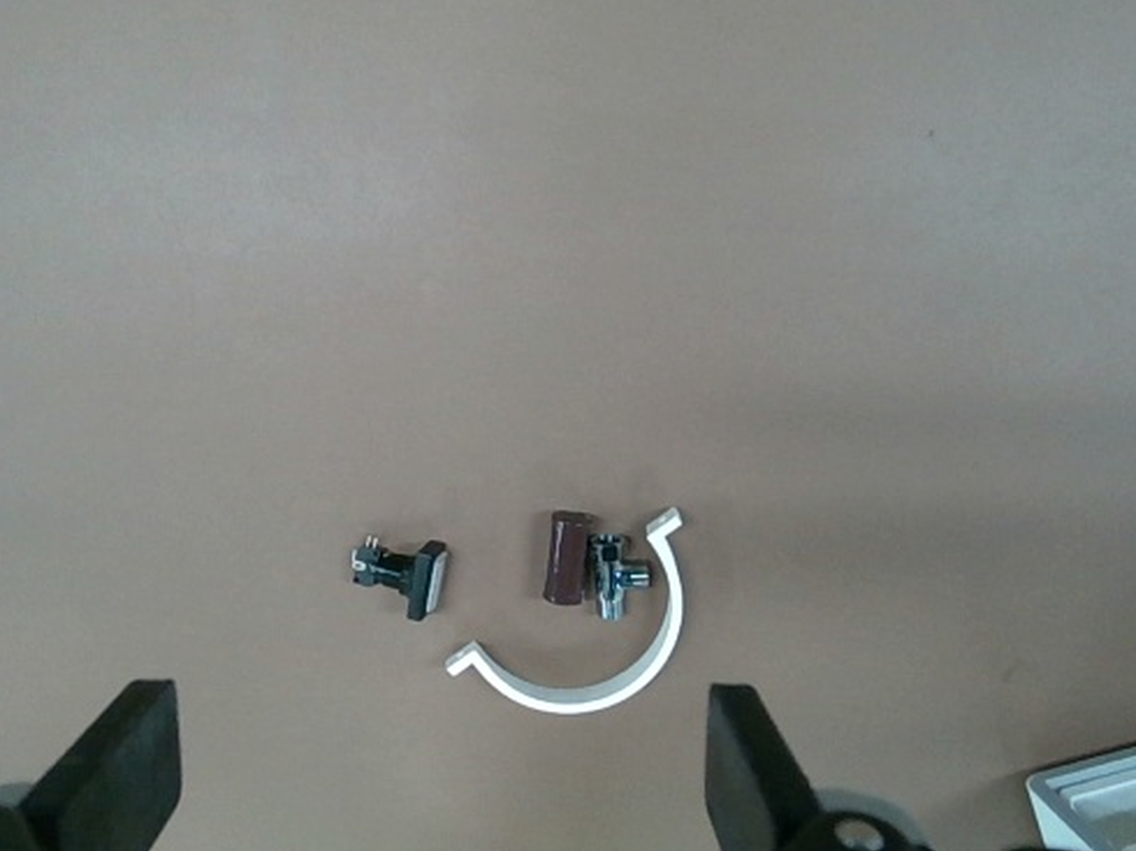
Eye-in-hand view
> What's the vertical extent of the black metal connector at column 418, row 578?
Its top is 26 millimeters up.
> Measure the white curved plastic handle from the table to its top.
It stands 21 millimeters high.
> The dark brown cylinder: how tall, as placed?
It's 23 millimeters tall.
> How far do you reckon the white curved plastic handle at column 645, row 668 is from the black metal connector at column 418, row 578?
Around 174 millimeters, point to point.
